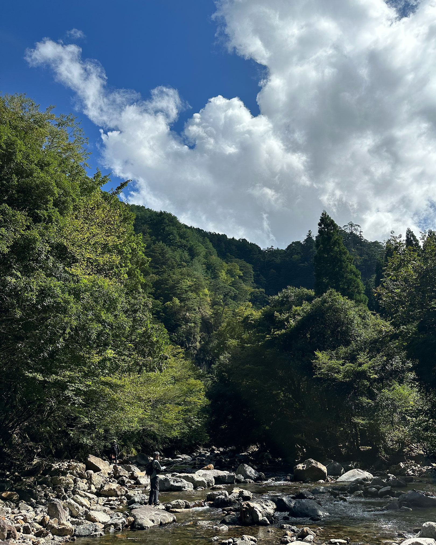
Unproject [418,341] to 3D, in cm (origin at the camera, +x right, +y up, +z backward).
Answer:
(789, -271, -1505)

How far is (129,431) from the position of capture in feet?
78.3

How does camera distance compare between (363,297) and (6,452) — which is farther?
(363,297)

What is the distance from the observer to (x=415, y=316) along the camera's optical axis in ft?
50.3

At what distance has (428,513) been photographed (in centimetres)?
1213

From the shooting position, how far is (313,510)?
12.6 meters

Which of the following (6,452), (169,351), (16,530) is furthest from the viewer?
(169,351)

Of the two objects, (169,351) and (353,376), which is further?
(169,351)

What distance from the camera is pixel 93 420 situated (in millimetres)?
17875

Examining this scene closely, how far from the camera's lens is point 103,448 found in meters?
25.8

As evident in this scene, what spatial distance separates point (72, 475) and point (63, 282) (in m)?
9.51

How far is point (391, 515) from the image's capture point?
12133 millimetres

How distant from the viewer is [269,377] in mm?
32000

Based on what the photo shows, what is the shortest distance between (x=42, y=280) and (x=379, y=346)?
1761cm

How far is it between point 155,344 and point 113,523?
12.2 meters

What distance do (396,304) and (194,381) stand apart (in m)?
24.0

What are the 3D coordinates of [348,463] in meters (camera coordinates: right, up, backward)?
(8.43, -12.29, -24.66)

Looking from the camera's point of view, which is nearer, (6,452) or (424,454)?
(6,452)

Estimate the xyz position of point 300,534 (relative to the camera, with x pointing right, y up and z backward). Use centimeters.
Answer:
(213, -678, -991)

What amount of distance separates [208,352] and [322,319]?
136 feet

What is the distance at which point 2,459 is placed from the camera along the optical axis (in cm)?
1770

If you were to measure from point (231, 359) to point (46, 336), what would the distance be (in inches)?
967

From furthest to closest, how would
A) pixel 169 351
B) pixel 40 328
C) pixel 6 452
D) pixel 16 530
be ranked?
pixel 169 351
pixel 6 452
pixel 40 328
pixel 16 530
